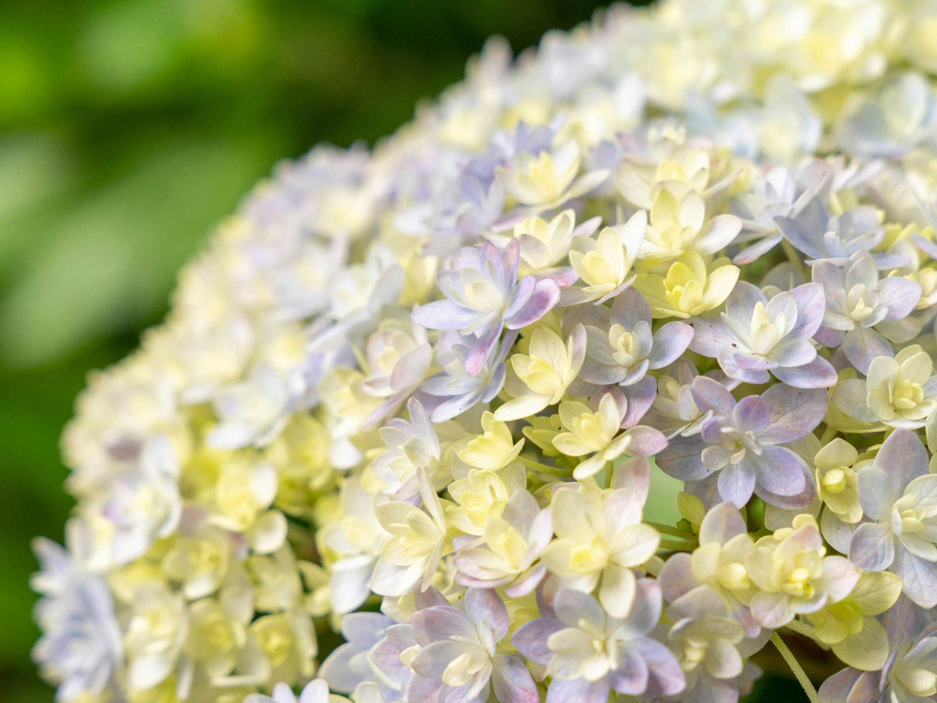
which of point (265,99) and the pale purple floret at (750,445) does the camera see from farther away point (265,99)
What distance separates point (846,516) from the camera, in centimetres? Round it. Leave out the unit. 16
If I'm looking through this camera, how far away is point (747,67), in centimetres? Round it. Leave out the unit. 21
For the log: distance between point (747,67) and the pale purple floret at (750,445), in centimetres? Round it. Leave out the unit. 8
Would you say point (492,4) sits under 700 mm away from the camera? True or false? true
